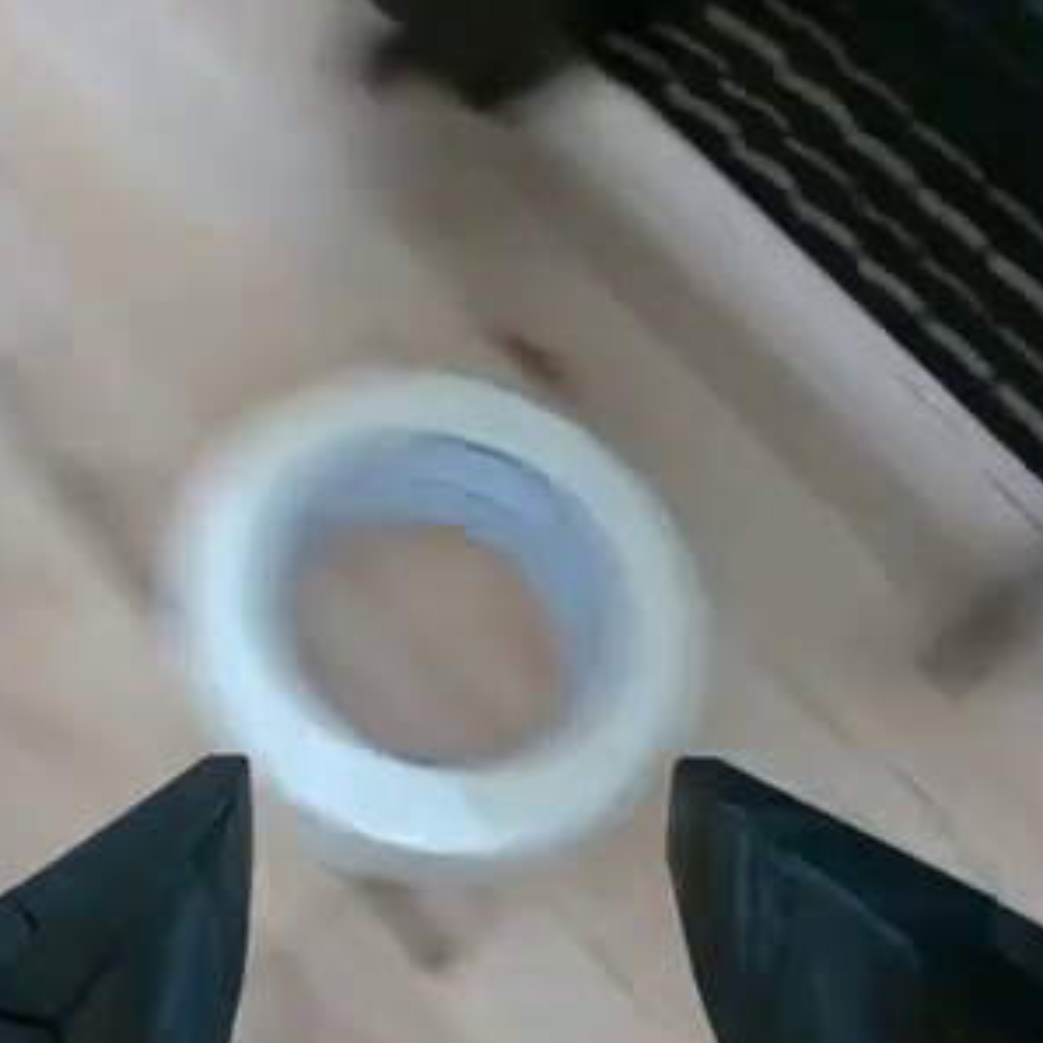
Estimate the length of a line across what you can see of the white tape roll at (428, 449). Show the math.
Real span: about 11.7 cm
Opposite edges: (269, 414), (606, 821)
Apparent span = sqrt((606 - 269)^2 + (821 - 414)^2) = 528 px
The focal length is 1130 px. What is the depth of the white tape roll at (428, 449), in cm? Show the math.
Distance = focal length * real span / apparent span = 1130 * 11.7 / 528 = 25.0 cm
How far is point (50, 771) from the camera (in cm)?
25.5
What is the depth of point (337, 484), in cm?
26.6
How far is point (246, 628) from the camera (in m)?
0.238
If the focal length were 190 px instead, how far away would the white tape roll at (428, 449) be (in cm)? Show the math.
Distance = focal length * real span / apparent span = 190 * 11.7 / 528 = 4.2 cm
